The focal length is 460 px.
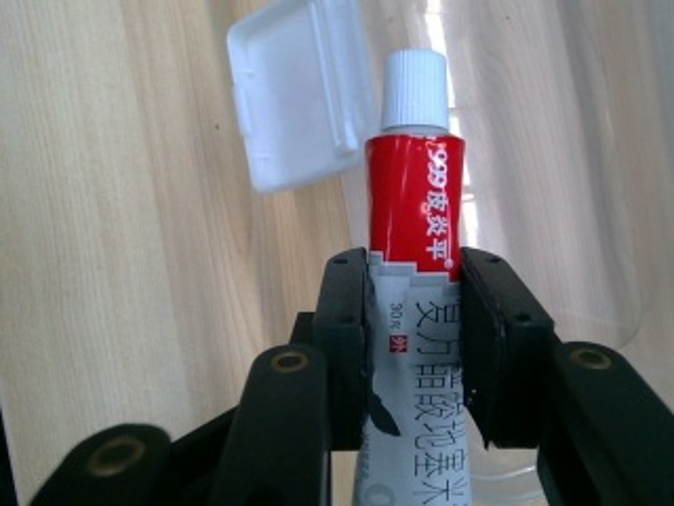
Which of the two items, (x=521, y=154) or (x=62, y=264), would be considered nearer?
(x=62, y=264)

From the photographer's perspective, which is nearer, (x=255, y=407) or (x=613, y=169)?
(x=255, y=407)

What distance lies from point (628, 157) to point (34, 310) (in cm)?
34.0

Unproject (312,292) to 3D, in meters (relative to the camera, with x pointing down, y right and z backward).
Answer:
(0.021, -0.012, -0.246)

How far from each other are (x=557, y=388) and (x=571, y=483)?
1.4cm

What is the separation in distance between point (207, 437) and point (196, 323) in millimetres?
179

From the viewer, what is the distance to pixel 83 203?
23.4cm

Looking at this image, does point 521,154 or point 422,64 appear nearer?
point 422,64

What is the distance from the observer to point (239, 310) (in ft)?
0.793

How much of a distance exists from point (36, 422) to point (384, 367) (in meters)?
0.214

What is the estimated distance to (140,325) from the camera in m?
0.236

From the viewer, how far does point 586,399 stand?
0.194 feet

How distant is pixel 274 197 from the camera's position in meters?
0.245

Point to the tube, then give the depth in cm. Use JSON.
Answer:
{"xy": [415, 211], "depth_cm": 9.1}

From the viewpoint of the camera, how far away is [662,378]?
10.74 inches

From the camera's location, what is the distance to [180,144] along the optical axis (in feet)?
0.788

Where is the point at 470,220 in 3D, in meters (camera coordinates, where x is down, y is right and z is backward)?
(-0.019, 0.077, -0.258)

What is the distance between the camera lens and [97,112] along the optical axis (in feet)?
0.775
